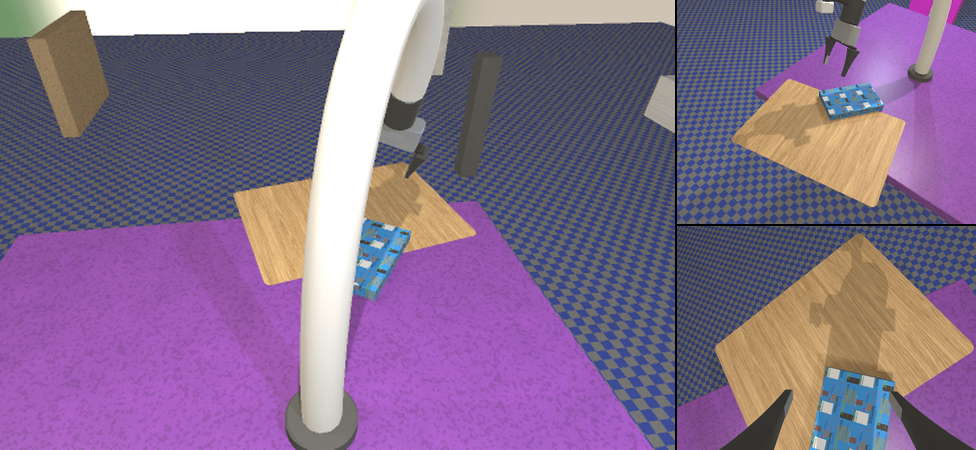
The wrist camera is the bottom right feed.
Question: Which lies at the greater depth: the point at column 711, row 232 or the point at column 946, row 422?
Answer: The point at column 711, row 232

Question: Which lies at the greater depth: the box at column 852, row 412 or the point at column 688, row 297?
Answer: The point at column 688, row 297

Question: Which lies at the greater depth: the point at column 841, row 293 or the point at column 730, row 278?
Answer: The point at column 730, row 278

